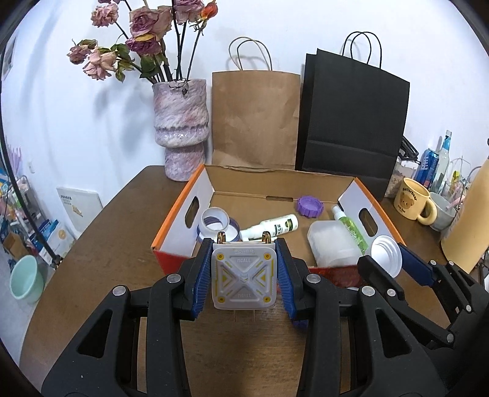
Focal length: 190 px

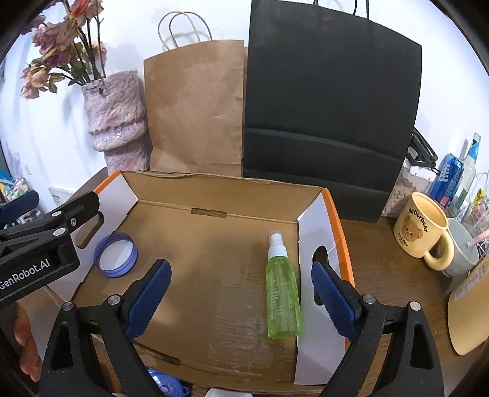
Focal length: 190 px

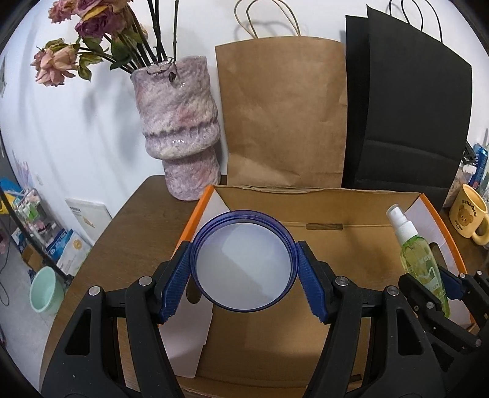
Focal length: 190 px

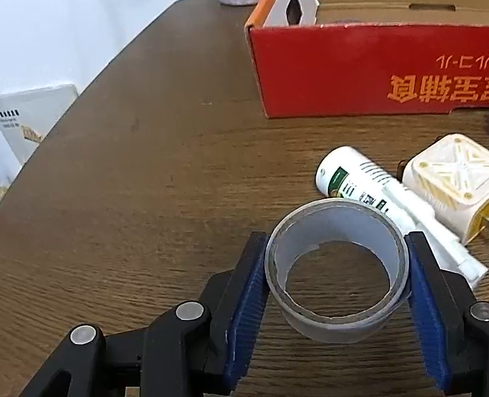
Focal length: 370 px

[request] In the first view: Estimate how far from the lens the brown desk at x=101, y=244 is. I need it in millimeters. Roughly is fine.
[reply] approx. 250 millimeters
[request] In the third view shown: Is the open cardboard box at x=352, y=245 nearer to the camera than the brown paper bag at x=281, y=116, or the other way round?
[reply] the open cardboard box
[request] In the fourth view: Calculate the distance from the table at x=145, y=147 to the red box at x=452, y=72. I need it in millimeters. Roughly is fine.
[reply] approx. 218 millimeters
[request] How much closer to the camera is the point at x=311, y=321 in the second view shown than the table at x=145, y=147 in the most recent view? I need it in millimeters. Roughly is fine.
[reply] 128 millimeters
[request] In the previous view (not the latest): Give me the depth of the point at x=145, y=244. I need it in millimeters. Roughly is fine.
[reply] approx. 254 millimeters
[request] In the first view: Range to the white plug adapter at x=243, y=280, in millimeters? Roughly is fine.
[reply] approx. 92 millimeters
